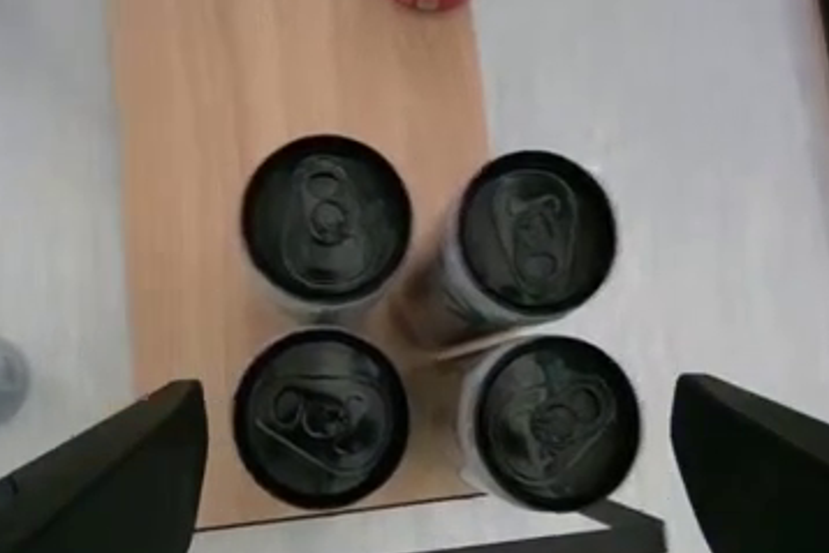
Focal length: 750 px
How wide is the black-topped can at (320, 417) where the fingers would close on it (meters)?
About 0.052m.
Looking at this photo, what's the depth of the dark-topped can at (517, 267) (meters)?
Estimated at 0.240m.
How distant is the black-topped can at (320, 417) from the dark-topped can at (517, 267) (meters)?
About 0.078m apart.
